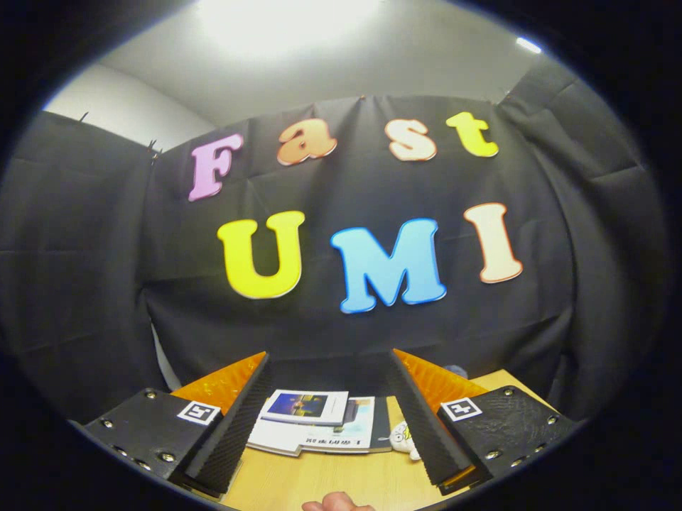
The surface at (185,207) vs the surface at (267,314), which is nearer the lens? the surface at (267,314)
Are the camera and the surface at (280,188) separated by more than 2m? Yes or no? no
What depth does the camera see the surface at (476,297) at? 0.704m
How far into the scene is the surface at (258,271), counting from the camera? 0.817m
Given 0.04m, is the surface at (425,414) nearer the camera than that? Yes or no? no
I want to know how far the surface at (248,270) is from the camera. 0.818m
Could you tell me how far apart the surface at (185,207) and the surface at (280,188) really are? 0.504m
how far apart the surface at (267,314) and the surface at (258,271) 0.185m
